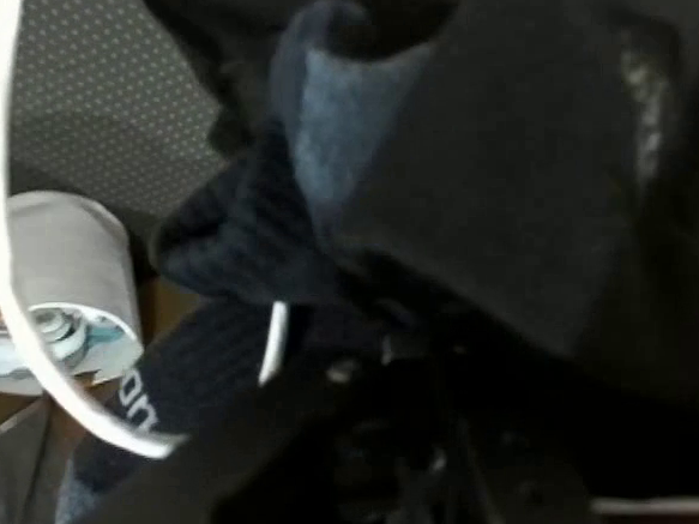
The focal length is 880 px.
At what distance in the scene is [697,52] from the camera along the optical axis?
0.344 feet

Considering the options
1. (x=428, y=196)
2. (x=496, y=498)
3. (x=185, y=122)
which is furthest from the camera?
(x=185, y=122)

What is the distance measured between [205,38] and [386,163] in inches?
2.92

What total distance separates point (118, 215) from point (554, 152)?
71.88 inches

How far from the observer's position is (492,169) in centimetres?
10.8

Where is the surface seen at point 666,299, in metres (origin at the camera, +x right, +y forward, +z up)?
(0.040, 0.111, -0.005)

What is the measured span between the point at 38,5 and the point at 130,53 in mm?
162

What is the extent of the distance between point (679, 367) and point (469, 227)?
3.2 cm

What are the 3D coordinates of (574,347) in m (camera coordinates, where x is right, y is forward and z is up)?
(0.027, 0.106, -0.010)

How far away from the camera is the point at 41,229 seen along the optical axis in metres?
1.733

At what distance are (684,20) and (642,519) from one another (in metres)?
0.058

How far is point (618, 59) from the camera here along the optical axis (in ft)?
0.340

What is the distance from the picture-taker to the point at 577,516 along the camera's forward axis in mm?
86

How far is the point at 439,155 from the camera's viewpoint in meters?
0.110

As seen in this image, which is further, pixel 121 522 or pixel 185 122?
pixel 185 122

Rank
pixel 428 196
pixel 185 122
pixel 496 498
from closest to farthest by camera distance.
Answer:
pixel 496 498 < pixel 428 196 < pixel 185 122

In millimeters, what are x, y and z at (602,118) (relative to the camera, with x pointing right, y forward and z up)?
(31, 105, 17)

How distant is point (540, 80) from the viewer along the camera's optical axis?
0.106 metres

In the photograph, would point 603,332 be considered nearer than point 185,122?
Yes

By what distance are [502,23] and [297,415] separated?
0.055 m

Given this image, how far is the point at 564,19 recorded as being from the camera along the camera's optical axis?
105mm

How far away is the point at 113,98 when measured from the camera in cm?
158.6
